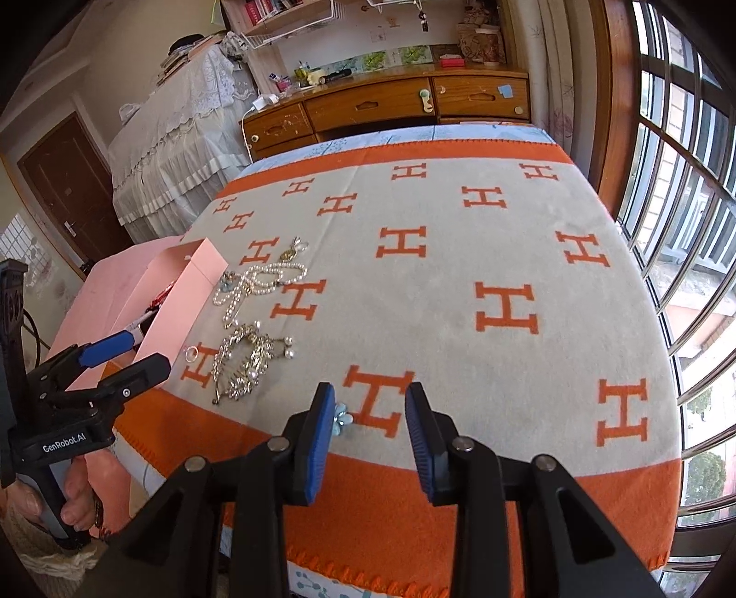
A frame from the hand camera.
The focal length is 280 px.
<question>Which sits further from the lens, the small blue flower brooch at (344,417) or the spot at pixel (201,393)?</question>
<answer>The spot at pixel (201,393).</answer>
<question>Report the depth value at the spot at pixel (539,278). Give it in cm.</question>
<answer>19.3 cm.</answer>
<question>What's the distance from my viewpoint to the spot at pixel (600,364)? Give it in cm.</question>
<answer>14.2 cm.</answer>
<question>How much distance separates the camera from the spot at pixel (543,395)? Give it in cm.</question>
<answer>14.5 cm.</answer>
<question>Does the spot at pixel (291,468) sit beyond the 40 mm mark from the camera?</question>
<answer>Yes.</answer>
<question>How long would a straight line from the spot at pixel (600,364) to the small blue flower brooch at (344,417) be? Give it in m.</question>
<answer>0.177 m.</answer>
